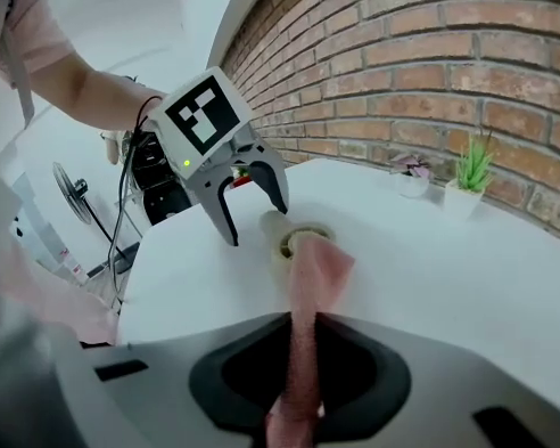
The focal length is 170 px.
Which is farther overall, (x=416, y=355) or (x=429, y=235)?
(x=429, y=235)

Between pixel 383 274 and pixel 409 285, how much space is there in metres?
0.029

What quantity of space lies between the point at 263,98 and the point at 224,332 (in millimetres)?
940

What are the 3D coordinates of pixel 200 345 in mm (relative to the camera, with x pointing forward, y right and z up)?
(145, -82, -119)

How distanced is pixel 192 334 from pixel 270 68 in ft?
2.892

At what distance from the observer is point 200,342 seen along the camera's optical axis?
5.79 inches

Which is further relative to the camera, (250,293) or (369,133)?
(369,133)

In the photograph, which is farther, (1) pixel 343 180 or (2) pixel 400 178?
(1) pixel 343 180

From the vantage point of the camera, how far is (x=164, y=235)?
0.352 m

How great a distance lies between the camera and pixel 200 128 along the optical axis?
132 mm

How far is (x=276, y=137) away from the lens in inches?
32.10

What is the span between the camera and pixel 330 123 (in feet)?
1.531

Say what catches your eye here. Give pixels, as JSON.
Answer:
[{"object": "cloth", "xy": [311, 280]}]

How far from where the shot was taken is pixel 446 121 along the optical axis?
0.195 metres

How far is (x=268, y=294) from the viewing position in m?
0.176

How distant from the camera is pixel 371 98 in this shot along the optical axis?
31.2cm

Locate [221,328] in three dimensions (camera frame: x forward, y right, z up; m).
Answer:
(0.155, -0.061, -0.104)

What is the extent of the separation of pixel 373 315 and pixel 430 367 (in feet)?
0.232
